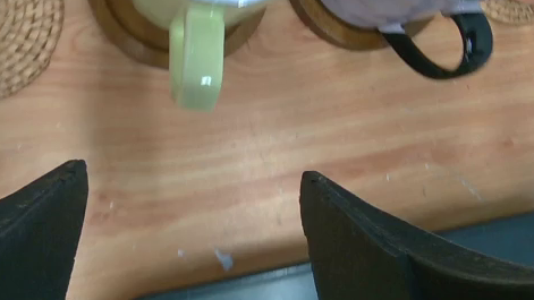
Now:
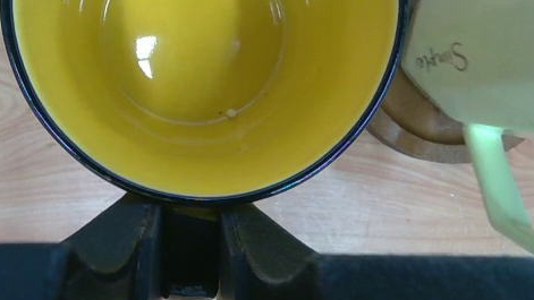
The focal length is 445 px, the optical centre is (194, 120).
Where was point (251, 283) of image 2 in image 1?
on the gripper
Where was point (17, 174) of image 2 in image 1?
out of view
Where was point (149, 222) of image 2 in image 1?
on the gripper
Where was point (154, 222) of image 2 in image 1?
on the gripper
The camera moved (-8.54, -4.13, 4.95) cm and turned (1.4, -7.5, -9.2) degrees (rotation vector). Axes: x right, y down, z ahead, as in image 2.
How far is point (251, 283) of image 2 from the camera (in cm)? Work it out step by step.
Same point in image 1: it moves with the camera, so can't triangulate
Depth ≈ 5.0 cm
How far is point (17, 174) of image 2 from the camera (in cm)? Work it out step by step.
Same point in image 1: out of view, so can't triangulate
Depth ≈ 21.4 cm
